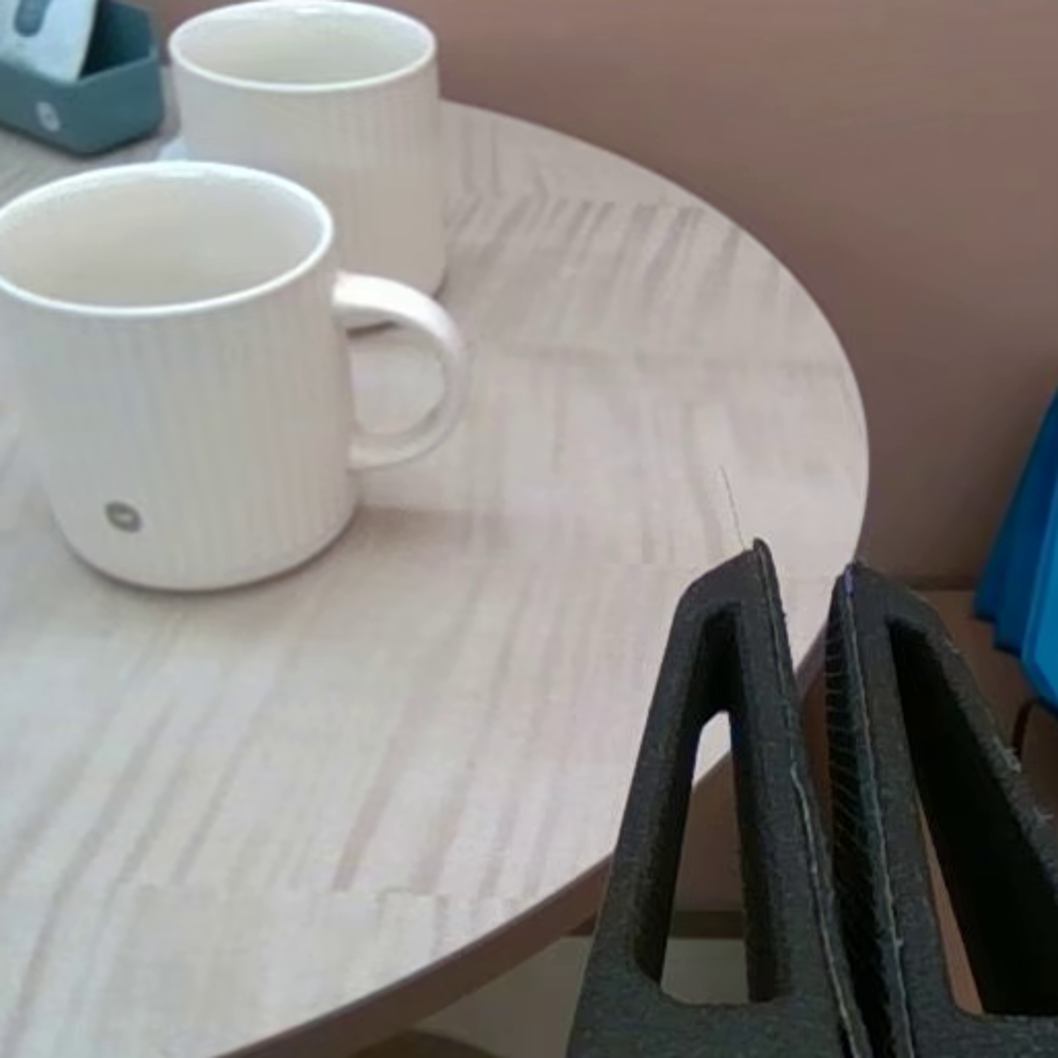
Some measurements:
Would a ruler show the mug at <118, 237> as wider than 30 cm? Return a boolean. false
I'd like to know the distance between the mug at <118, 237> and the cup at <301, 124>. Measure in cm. Roughly 9.7 cm in a straight line.
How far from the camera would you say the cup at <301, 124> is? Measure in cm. That's 45.0 cm.
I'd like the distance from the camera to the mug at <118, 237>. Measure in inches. I'd estimate 15.0 in.
